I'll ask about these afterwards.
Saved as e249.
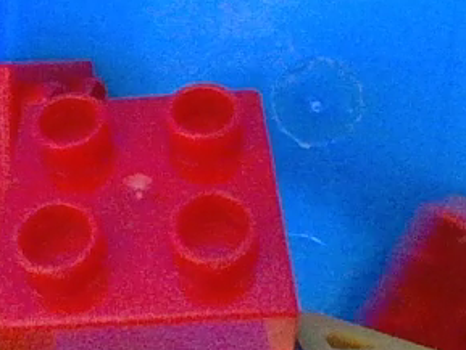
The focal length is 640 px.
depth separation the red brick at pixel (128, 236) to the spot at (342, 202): 1.9 inches
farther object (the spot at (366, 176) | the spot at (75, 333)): the spot at (366, 176)
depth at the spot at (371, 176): 4.7 inches
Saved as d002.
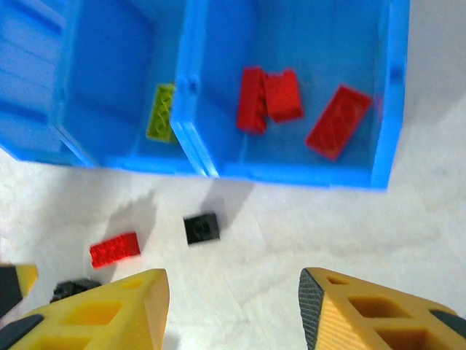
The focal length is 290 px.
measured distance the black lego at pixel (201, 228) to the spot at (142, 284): 9.2 inches
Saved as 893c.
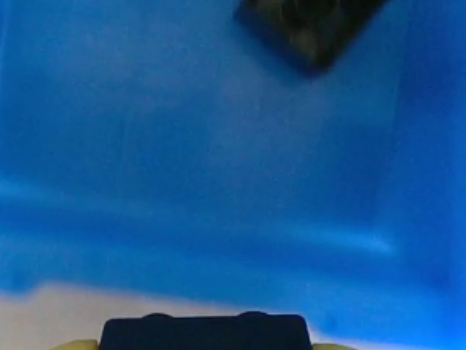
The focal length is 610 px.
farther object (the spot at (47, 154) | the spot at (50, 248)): the spot at (47, 154)
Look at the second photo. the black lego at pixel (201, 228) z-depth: 12.2 inches
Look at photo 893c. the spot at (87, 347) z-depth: 3.5 inches
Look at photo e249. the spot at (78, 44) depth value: 4.9 inches
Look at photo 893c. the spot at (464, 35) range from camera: 6.4 inches
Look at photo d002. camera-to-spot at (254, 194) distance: 12.4 inches
